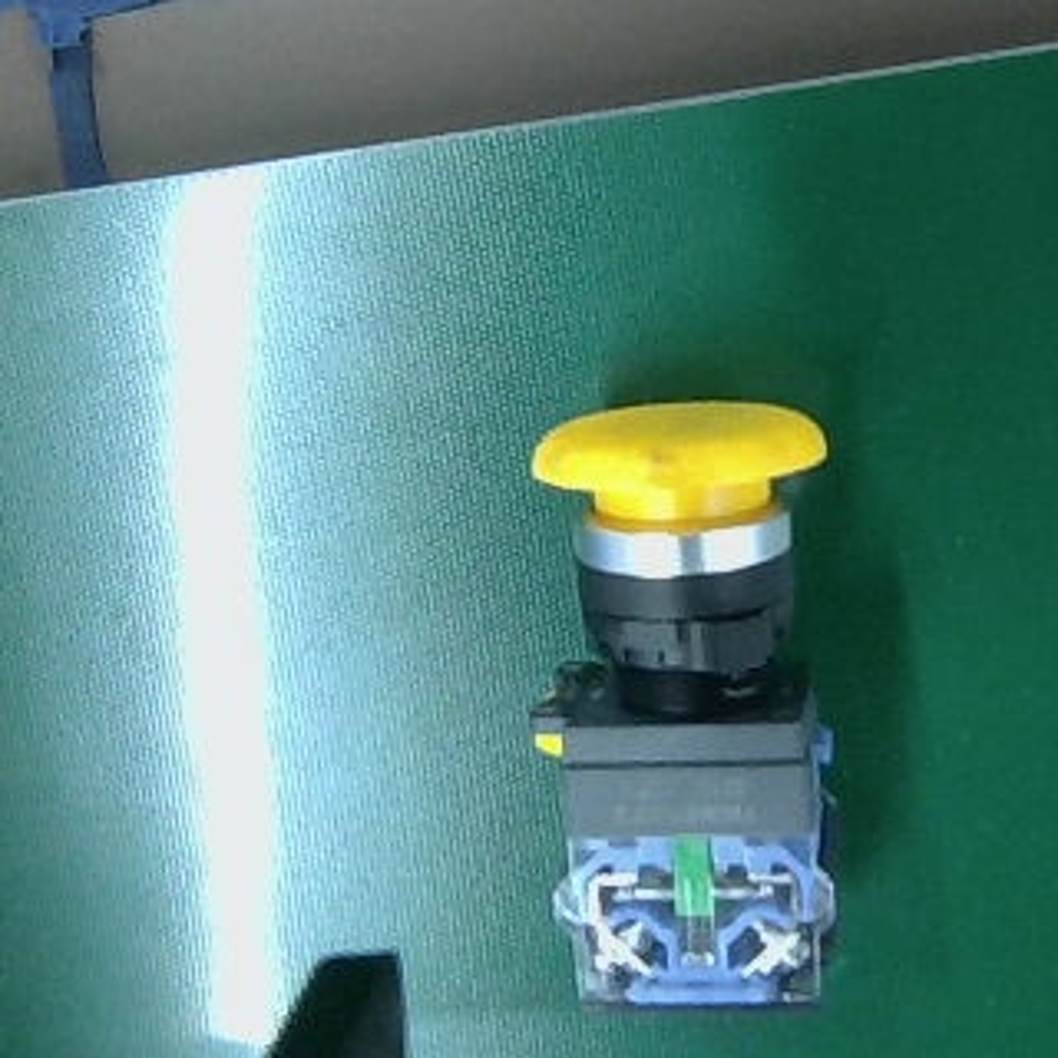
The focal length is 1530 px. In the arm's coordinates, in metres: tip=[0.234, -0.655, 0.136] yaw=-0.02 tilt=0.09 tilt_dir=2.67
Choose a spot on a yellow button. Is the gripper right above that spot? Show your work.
Yellow button: pixel (679, 689)
Where the gripper would land: (868, 794)
Error right in the image ≈ -0.024 m
Error up in the image ≈ 0.022 m
Image right, in the arm's axes = (cos(yaw), sin(yaw)) = (cos(-0.02), sin(-0.02)) = (1.000, -0.020)
Image up, in the arm's axes = (-sin(yaw), cos(yaw)) = (0.020, 1.000)
Move = error right × image right + error up × image up = -0.024 × (1.000, -0.020) + 0.022 × (0.020, 1.000) = (-0.024, 0.022) m
Target = tip + move = (0.234, -0.655) + (-0.024, 0.022) = (0.210, -0.633) m
Distance to move = √((-0.024)² + 0.022²) = 0.033 m
Lined up (within 0.02 m)? 0.033 ≥ 0.02, so no
